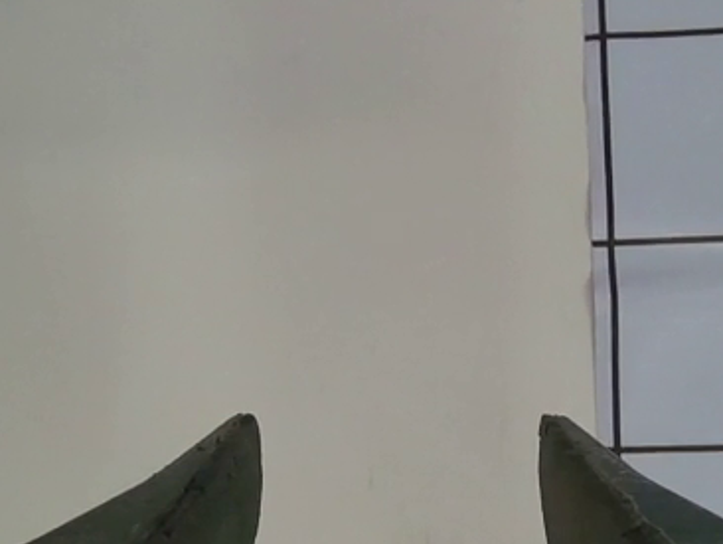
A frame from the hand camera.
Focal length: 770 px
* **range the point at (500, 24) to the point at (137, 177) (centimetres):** 16.2
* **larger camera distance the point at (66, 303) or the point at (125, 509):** point at (66, 303)
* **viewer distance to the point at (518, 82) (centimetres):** 31.2
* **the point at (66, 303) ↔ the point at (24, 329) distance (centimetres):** 2.2
